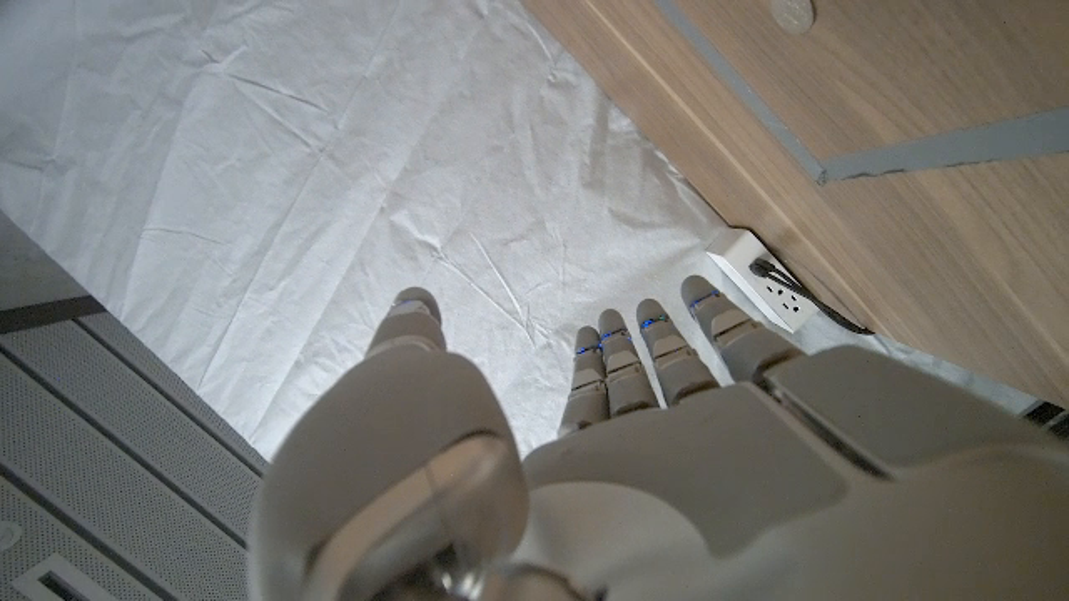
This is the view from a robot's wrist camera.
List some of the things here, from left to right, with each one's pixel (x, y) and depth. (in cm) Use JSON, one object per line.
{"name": "gray perforated metal panel", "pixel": [102, 326], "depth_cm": 133.4}
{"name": "gray perforated metal panel", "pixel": [114, 398], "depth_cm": 121.4}
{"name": "white plastic sheet", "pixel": [249, 187], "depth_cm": 58.7}
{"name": "white power strip", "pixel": [734, 251], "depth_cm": 48.2}
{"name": "wooden cabinet", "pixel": [967, 266], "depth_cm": 22.1}

